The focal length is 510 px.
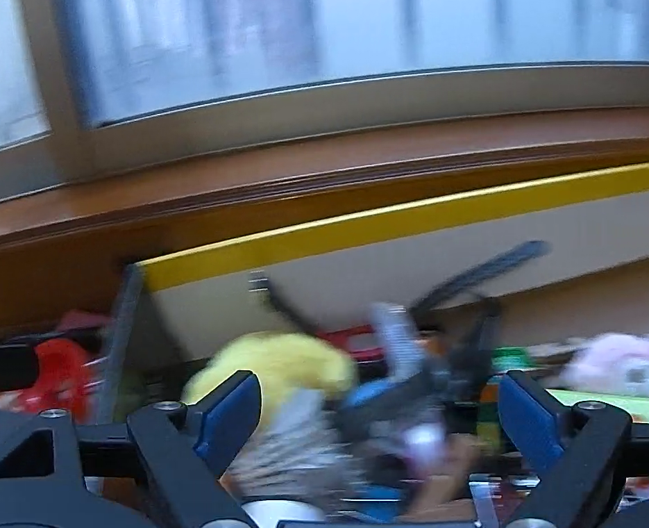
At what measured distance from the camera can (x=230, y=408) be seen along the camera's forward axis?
111 mm

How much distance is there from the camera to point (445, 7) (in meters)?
0.558

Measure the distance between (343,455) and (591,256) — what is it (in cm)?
27.1

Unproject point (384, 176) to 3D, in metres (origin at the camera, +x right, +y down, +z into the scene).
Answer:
(0.047, -0.070, 0.405)

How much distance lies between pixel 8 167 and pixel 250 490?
1.542 ft

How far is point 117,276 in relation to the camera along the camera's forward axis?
428 mm

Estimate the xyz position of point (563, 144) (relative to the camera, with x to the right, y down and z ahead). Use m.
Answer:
(0.207, -0.105, 0.409)

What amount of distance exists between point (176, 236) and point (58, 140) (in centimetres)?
18.9

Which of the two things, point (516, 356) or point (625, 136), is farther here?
point (625, 136)

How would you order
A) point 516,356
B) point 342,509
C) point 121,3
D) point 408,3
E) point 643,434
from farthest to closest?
point 408,3 > point 121,3 > point 516,356 > point 342,509 > point 643,434

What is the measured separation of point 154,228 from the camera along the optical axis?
0.409 metres

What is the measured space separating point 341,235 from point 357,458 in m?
0.154

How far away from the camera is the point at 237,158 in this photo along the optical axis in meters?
0.465

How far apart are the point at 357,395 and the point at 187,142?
321mm

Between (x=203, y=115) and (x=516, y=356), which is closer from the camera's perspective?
(x=516, y=356)

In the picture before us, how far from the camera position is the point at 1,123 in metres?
0.585

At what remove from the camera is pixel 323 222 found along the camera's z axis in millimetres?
340

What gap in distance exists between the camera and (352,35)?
22.62 inches

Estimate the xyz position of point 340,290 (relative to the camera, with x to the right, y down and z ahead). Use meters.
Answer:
(0.011, 0.018, 0.357)

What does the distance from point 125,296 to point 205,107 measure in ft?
0.782

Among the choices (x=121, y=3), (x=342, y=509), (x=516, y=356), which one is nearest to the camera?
(x=342, y=509)

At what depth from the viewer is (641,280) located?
14.69 inches

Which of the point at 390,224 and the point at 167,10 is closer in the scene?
the point at 390,224
